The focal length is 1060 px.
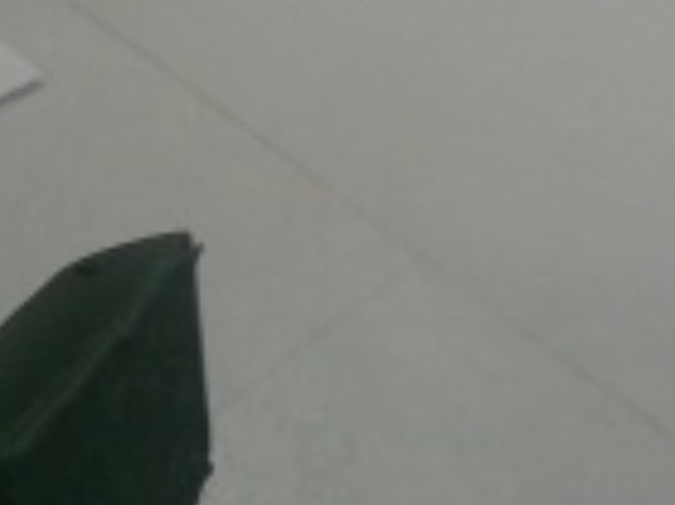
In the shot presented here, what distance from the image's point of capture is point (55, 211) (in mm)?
220

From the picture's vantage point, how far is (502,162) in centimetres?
22.1

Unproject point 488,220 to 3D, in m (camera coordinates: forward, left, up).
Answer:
(0.210, -0.031, 0.006)

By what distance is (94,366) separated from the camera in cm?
7.7

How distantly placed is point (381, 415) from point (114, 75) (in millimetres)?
113

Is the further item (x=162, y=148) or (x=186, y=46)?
(x=186, y=46)

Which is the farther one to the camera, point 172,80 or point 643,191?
point 172,80

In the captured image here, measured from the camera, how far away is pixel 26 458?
67mm

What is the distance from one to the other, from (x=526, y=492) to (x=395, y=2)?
14.1 centimetres

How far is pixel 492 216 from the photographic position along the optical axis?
0.21 meters

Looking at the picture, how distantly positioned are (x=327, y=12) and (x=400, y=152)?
0.06 metres

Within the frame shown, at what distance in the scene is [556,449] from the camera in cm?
17.3

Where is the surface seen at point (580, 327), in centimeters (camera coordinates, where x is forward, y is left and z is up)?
(19.0, -4.5, -1.4)

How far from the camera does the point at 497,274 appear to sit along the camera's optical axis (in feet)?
0.66

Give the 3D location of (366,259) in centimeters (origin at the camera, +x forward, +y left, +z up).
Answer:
(20.5, -0.6, -0.1)

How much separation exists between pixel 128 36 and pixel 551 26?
0.10 m

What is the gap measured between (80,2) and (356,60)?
7.3 centimetres

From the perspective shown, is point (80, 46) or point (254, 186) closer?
point (254, 186)

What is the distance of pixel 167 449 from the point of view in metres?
0.09

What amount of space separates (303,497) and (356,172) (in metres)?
0.08

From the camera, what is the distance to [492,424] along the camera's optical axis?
178 mm
